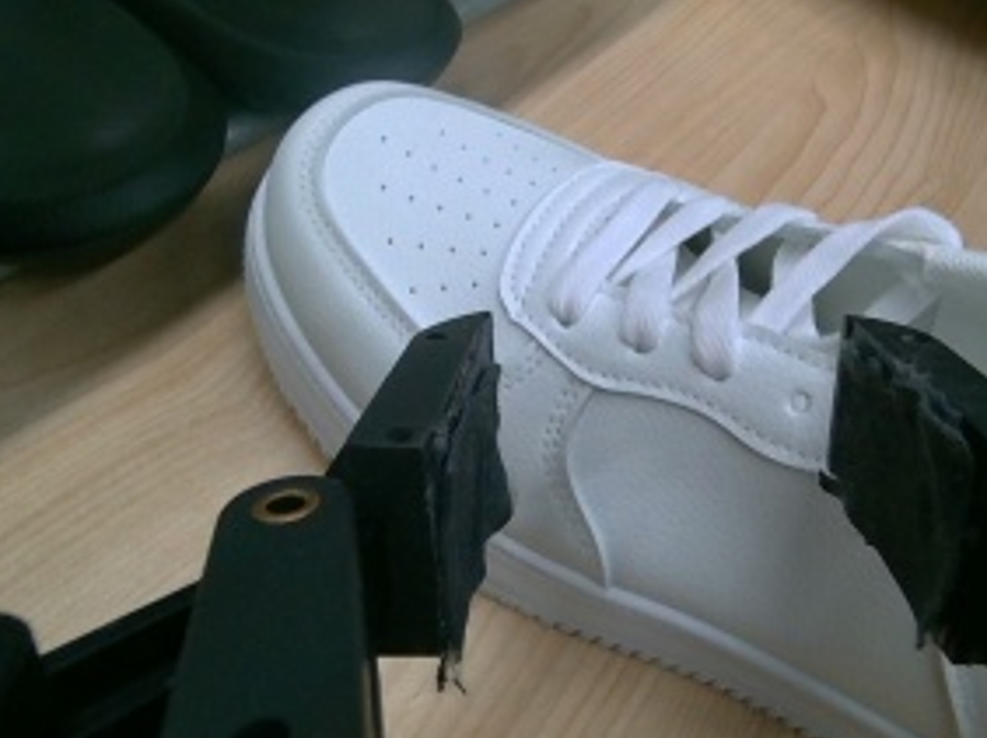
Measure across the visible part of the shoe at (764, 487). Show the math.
Physical size ~ 10.9 cm
Edges: (700, 676), (854, 226)
Size in pixels = sqrt((854 - 700)**2 + (676 - 226)**2) = 476 px
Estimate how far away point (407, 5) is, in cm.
24.1
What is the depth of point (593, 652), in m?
0.19
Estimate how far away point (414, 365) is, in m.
0.09
